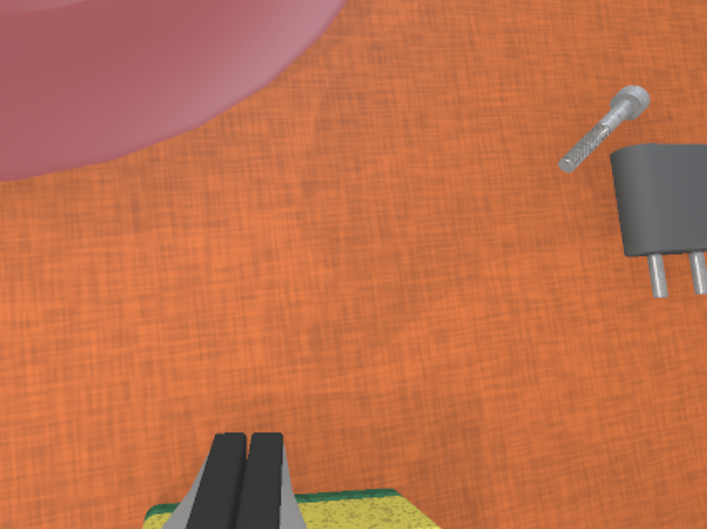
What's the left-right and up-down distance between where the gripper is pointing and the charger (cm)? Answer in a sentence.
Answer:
Lining the jaws up with the charger requires a translation of 13.9 cm right and 5.7 cm up.
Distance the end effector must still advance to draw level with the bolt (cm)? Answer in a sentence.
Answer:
Only counting the approach direction, the bolt is forward of the fingertip plane by 7.9 cm.
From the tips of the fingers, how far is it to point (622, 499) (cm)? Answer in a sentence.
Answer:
Right now, point (622, 499) is 13.9 cm from the gripper tips.
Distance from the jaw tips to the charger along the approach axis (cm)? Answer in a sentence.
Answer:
Along the tool axis, the charger sits beyond the tool tip by 6.6 cm.
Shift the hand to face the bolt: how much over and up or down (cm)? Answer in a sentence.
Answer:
The alignment correction needed for the bolt in the end effector's frame is 12.8 cm right and 9.2 cm up.
